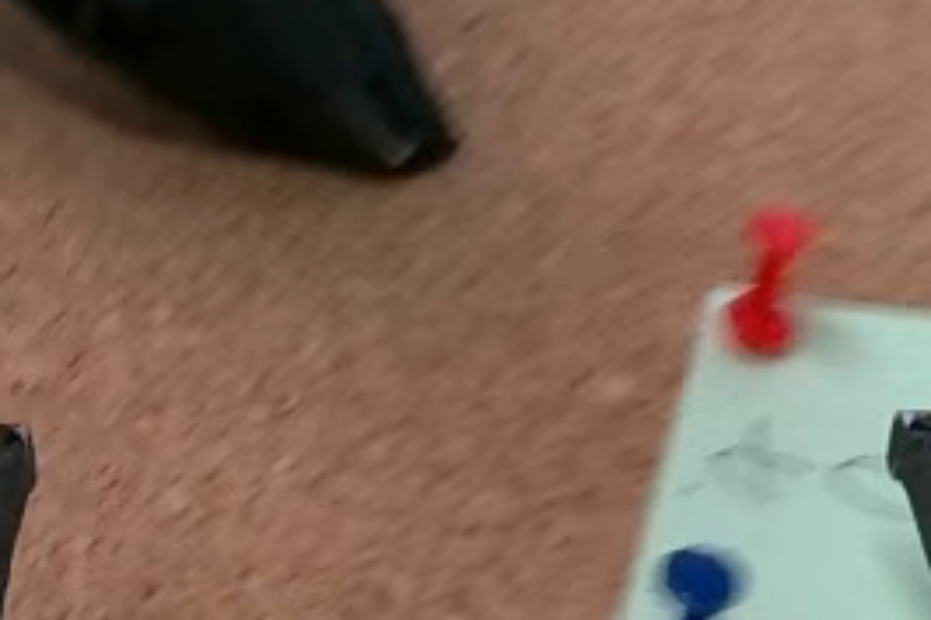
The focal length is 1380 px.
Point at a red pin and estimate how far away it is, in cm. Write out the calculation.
Location: (764, 292)
Opposite edges: (754, 354), (780, 212)
Span in the image = sqrt((780 - 754)^2 + (354 - 212)^2) = 144 px
Physical span: about 1.5 cm
Depth = focal length * physical span / span in the image = 1380 * 1.5 / 144 = 14.4 cm
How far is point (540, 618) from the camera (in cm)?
12.0
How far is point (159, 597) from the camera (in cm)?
12.6
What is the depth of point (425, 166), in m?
0.17
